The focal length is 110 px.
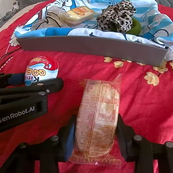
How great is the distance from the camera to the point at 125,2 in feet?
0.505

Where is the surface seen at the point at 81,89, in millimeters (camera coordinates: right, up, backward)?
(-7, -4, -140)

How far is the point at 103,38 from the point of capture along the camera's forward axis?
0.462 ft

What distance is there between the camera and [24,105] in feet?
0.240

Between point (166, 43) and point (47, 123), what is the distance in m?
0.185

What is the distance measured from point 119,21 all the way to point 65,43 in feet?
0.313

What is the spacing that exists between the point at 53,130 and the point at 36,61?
91mm

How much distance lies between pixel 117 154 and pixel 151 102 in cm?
7.4

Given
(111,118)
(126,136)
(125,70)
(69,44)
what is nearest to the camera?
(126,136)

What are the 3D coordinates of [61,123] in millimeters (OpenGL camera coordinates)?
(-29, -43, -122)

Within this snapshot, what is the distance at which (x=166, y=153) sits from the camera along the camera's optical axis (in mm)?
47

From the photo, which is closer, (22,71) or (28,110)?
(28,110)

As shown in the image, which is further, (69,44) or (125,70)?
(69,44)

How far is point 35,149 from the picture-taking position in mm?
64

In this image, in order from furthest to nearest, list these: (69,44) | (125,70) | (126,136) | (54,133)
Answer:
(69,44) > (125,70) > (54,133) > (126,136)

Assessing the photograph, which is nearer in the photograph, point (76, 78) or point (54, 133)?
point (54, 133)

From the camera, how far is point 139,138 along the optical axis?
0.067 meters

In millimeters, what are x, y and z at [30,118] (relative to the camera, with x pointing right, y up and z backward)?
(-47, -26, -79)

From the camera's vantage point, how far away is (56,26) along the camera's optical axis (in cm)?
20.1

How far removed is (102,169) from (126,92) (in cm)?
9.4

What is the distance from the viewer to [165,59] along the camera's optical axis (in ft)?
0.463

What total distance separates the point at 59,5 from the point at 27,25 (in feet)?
0.425

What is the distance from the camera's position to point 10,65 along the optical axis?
0.693ft
